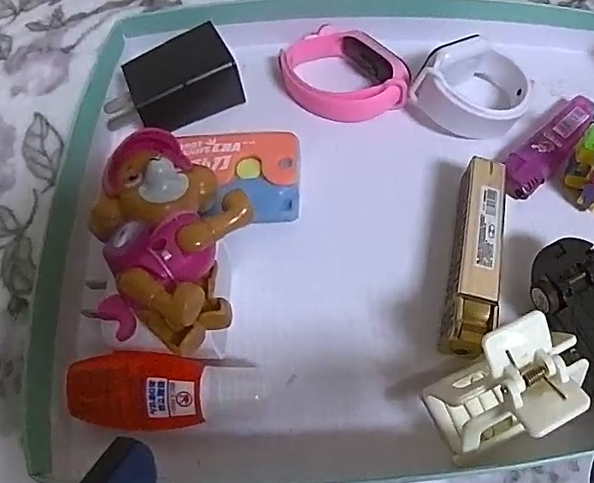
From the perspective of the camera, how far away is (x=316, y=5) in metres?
0.26

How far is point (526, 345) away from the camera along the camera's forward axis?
0.478 ft

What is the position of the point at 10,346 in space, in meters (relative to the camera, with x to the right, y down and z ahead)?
(-0.130, 0.043, 0.208)

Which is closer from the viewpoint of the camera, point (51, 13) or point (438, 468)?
point (438, 468)

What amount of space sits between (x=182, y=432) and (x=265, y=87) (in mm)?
172

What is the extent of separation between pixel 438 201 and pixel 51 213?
0.17m

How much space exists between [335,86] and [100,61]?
12.3 cm

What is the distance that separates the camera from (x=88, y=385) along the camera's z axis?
0.570 ft

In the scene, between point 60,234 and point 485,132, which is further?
point 485,132

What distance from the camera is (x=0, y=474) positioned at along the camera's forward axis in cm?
17.9

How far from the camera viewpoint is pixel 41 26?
1.056 ft

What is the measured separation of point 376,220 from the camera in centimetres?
22.2

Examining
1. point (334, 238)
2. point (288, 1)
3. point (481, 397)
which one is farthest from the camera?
point (288, 1)

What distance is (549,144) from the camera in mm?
224

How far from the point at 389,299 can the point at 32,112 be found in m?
0.23

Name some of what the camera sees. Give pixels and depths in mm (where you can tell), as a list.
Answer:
- cream clip [509,387]: 141 mm
- pink band [343,71]
- orange glue bottle [142,396]: 172 mm
- gold bar [475,255]: 187 mm
- white band [471,88]
- black charger [185,75]: 235 mm

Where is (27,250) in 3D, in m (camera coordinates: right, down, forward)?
(-0.131, 0.002, 0.231)

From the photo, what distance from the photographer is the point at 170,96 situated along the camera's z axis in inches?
9.26
